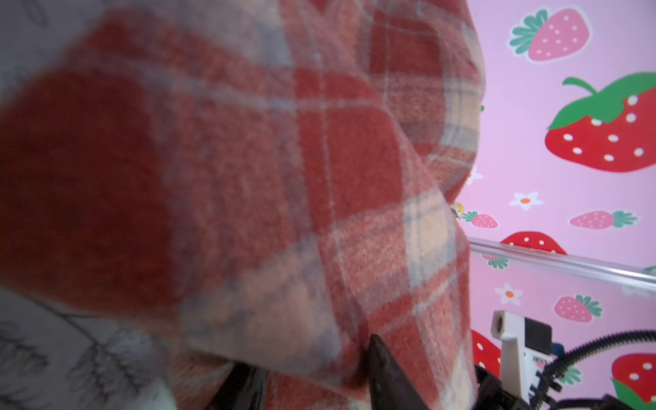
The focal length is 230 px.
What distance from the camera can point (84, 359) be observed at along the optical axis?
6.6 centimetres

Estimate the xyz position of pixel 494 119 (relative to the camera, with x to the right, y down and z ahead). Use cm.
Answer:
(35.6, -18.1, 46.2)

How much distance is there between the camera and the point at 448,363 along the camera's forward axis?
4.70 inches

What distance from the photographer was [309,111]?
0.218ft

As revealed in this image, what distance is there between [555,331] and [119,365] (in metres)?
0.855

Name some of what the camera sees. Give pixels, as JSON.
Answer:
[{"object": "plaid skirt", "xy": [284, 178]}]

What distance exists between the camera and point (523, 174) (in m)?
0.520

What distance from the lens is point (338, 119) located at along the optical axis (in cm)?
7.4

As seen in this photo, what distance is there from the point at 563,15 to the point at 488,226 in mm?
488

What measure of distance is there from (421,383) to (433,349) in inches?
0.65

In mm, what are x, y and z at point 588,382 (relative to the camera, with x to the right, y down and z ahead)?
(597, 344, 504)

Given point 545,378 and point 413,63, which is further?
point 545,378

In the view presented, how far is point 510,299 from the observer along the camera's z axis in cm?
64.2

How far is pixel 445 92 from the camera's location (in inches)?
5.47

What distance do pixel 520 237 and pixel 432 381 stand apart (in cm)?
76.0

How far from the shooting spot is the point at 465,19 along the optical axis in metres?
0.168

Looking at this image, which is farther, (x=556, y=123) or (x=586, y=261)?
(x=586, y=261)

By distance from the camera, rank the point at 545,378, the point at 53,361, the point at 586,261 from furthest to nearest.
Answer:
the point at 586,261 > the point at 545,378 > the point at 53,361
